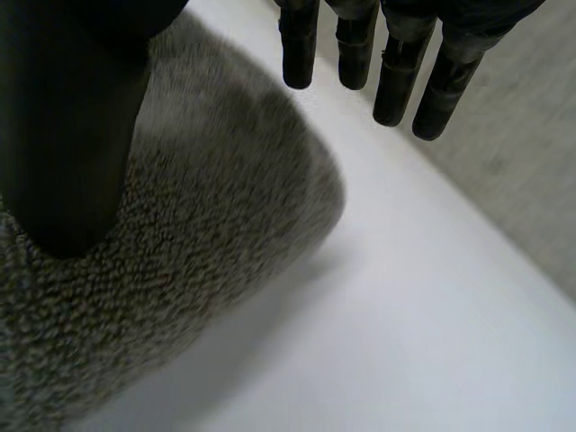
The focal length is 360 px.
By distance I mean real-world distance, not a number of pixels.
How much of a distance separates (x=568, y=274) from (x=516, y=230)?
94mm

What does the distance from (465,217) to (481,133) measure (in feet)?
0.49

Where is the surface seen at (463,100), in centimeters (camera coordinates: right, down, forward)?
(29.8, -18.9, 58.9)

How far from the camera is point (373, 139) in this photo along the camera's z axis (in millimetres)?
563

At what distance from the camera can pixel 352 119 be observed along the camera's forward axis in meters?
0.57

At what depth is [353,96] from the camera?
2.149 ft

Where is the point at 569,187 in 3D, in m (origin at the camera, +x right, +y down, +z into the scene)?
(0.423, -0.038, 0.523)

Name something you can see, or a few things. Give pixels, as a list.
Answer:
- towel [180, 244]

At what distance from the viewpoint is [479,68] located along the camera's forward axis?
22.33 inches

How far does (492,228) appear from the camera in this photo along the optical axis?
579mm

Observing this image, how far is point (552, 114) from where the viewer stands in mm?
521

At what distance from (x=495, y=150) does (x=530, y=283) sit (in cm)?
21.3

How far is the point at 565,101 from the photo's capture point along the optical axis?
20.07 inches

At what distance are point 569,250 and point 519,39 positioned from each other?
0.33 m

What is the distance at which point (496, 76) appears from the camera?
556 millimetres
